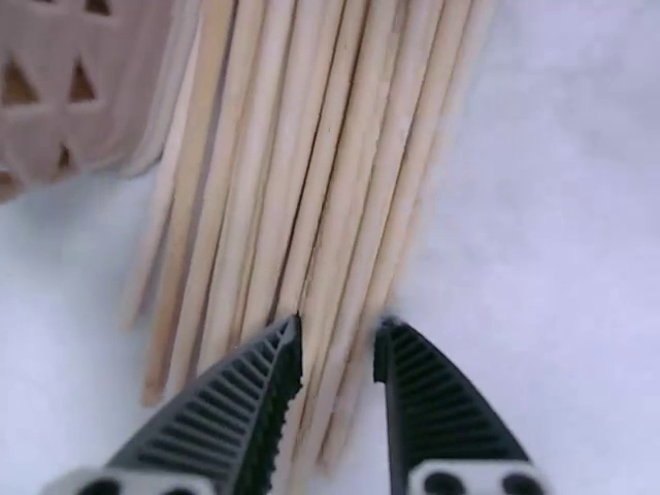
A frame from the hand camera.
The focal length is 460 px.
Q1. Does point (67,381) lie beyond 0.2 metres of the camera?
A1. No.

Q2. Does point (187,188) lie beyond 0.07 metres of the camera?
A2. Yes.

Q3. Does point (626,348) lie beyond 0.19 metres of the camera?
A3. No.

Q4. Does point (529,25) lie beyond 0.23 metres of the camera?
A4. No.

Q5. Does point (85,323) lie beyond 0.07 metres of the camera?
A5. Yes.

